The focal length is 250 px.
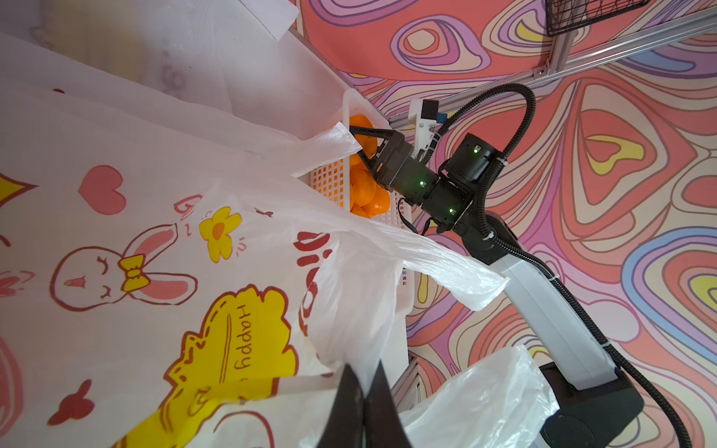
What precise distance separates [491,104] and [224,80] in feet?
2.308

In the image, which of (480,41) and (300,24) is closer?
(300,24)

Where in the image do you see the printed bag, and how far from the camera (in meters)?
[155, 252], 0.197 meters

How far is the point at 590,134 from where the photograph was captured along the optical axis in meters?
0.610

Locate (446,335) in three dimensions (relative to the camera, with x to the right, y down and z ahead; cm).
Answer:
(25.9, 32.2, 74.7)

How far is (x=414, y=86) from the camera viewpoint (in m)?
0.697

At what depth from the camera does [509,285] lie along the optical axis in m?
0.354

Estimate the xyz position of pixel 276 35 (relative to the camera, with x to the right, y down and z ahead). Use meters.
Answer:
(-0.130, -0.270, 0.390)

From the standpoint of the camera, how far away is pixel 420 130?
394 mm

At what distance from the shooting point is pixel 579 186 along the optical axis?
2.004 feet

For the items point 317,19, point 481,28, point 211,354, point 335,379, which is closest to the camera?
point 335,379

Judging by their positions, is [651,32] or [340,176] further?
[651,32]

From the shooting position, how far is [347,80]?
0.635 meters

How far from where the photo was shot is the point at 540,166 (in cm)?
65.4

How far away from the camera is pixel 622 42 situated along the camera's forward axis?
576 mm

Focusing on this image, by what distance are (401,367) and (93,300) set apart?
689mm

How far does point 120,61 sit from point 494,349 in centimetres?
87.3

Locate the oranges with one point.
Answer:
(365, 186)

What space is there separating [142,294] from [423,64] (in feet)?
2.226
